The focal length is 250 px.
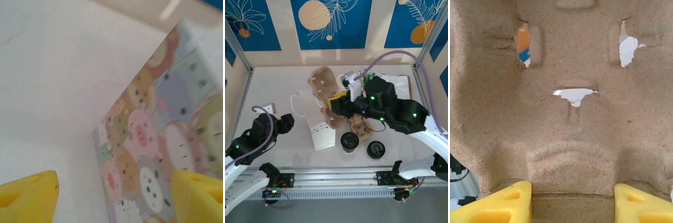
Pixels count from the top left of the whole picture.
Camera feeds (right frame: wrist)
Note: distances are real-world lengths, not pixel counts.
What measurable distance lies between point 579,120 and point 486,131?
3.7cm

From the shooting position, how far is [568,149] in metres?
0.09

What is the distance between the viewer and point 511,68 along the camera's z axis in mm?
111

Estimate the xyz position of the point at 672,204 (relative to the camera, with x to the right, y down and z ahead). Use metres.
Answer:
(0.032, 0.027, 0.073)

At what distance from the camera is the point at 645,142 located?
0.312 feet

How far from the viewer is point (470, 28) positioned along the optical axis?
88 mm

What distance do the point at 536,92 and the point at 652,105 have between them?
5.2 cm

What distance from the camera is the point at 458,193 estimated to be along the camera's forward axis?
69.0cm

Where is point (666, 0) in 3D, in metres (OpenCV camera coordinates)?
(0.039, -0.041, 0.090)

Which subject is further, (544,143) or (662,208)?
(544,143)

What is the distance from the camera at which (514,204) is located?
0.07 meters

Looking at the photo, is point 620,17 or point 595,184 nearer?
point 595,184

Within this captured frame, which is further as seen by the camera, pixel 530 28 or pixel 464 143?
pixel 530 28

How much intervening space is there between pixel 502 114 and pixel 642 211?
64 mm

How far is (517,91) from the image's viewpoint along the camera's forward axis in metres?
0.12

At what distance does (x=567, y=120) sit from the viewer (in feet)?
0.34

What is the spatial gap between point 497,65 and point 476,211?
2.20 inches

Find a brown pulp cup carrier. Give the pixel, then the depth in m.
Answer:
(573,60), 0.119 m
